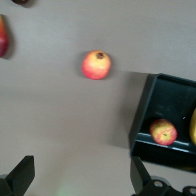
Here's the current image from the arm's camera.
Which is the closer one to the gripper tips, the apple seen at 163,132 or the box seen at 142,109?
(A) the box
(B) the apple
A
